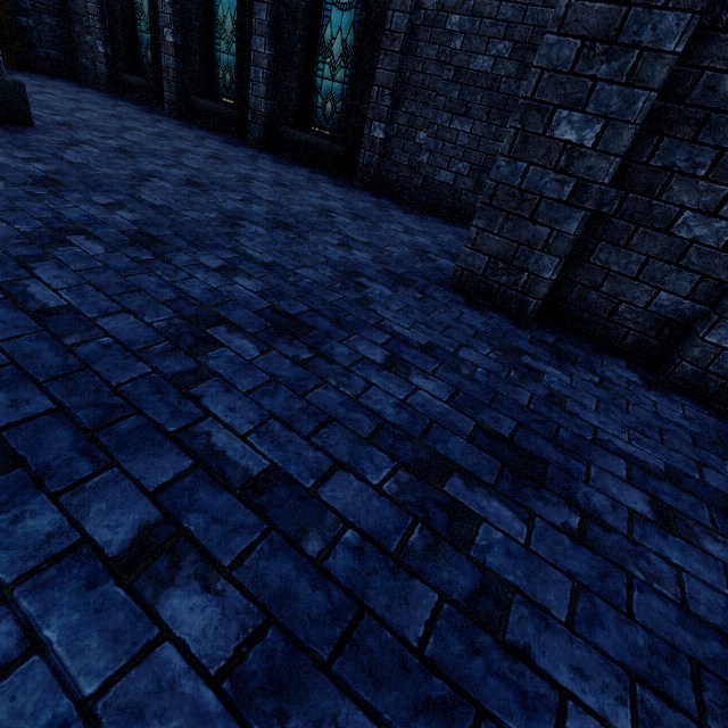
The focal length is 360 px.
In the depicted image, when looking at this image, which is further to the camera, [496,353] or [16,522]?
[496,353]

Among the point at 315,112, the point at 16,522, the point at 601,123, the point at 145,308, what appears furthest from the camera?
the point at 315,112

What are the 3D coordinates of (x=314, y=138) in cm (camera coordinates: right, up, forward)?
(-100, 457, 738)

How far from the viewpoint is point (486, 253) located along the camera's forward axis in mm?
3230

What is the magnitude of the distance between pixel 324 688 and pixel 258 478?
656 mm

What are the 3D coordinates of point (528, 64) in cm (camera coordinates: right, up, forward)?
(232, 422, 513)

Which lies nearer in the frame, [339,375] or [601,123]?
[339,375]

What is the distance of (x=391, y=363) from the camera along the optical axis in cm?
220

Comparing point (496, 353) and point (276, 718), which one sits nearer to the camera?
point (276, 718)

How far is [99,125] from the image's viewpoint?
6078mm

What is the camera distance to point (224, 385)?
171cm

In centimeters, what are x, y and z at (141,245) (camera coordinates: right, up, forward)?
(-167, 89, 273)

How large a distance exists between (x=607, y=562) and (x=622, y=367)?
2.06m

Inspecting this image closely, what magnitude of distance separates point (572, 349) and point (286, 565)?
283 centimetres

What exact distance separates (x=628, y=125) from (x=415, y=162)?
455 cm

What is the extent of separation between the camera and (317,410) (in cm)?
172

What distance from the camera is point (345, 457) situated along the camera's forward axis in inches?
60.1

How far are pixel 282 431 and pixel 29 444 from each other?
2.83 ft

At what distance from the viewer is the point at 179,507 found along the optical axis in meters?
1.19

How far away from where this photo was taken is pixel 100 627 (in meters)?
0.91

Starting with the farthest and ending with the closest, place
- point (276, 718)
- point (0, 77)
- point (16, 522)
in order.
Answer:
1. point (0, 77)
2. point (16, 522)
3. point (276, 718)

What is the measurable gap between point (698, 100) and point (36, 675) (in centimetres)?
417

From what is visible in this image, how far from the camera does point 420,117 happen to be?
614 centimetres
